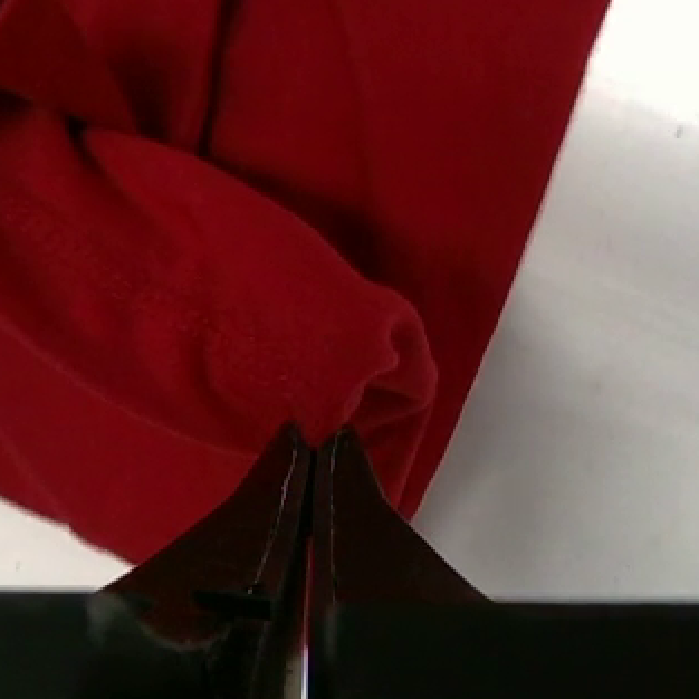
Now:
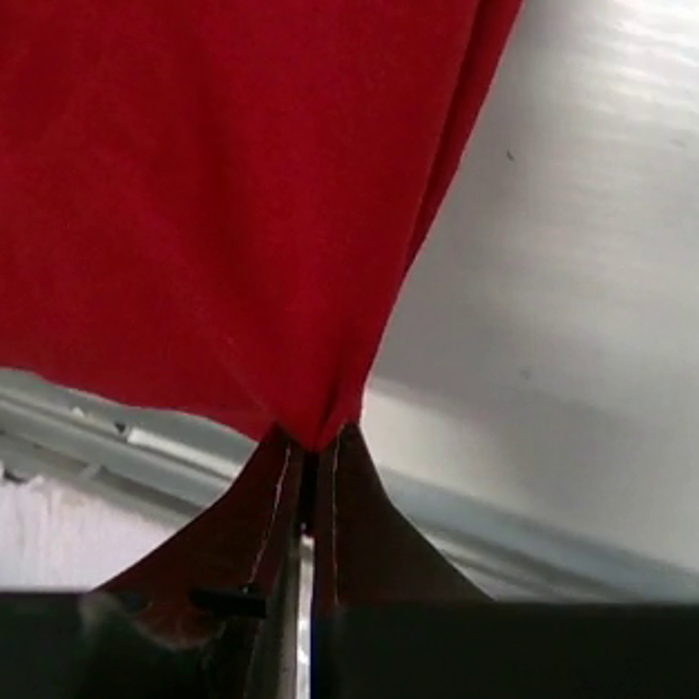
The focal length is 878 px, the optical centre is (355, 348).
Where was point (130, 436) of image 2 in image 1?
out of view
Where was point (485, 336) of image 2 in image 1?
out of view
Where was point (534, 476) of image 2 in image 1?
out of view
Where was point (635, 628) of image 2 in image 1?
on the gripper
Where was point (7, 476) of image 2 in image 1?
out of view
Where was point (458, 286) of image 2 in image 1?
out of view
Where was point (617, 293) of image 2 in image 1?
out of view
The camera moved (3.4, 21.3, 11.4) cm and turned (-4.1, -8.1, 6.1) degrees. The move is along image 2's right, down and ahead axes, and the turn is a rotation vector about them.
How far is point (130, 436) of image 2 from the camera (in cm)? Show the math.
In image 1: out of view, so can't triangulate
Estimated depth ≈ 27.2 cm
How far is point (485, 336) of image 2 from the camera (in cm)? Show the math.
In image 1: out of view, so can't triangulate
Estimated depth ≈ 21.6 cm
